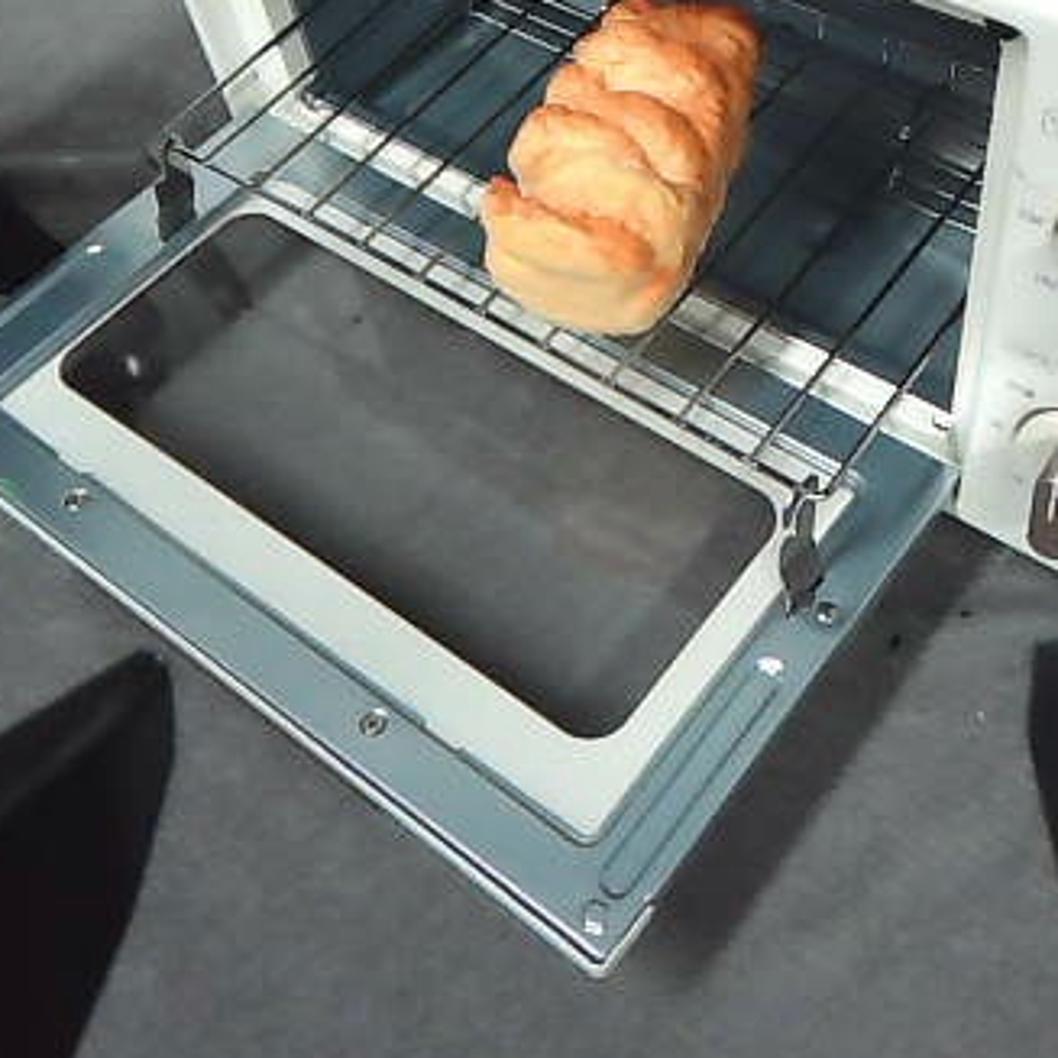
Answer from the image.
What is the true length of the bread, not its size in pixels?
9.9 cm
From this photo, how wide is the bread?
5.6 cm
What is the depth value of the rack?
51.7 cm
